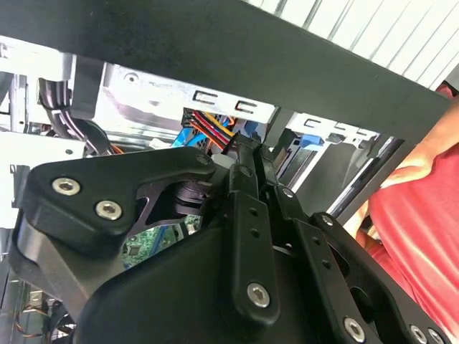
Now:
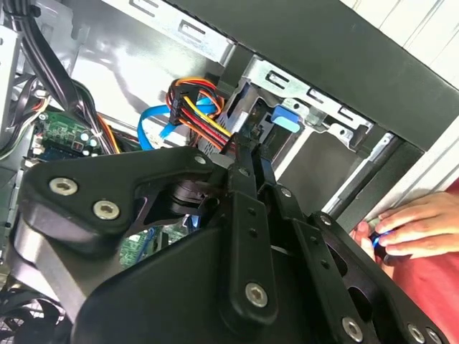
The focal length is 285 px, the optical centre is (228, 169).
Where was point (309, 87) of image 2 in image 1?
[336, 122]
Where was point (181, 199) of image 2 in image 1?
moved
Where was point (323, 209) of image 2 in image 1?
[338, 196]
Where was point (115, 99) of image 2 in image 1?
[108, 113]
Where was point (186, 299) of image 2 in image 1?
on the gripper
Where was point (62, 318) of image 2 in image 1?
hidden
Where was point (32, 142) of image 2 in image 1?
hidden
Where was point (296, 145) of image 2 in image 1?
[317, 155]
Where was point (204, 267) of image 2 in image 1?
on the gripper
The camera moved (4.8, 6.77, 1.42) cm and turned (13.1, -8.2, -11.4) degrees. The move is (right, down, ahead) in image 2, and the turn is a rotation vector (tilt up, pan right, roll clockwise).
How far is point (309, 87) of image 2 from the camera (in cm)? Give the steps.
Same point in image 1: (336, 122)
Lens distortion: small
With the camera's turn undone = (336, 122) rotated by (-13.1, 8.2, 11.4) degrees = (386, 214)
Disparity in y = 214 - 87 = 127 px
Pixels from centre = 214 - 169 = 45 px
Depth = (focal length * move down - pixels from centre * move ahead) / disparity = (285 * 6.77 - 45 * 1.42) / 127 = (1929.45 - 63.9) / 127 = 1865.55 / 127 = 14.7 cm
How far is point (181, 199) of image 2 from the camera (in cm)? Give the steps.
Same point in image 1: it moved, so can't triangulate
Estimated depth ≈ 11.4 cm
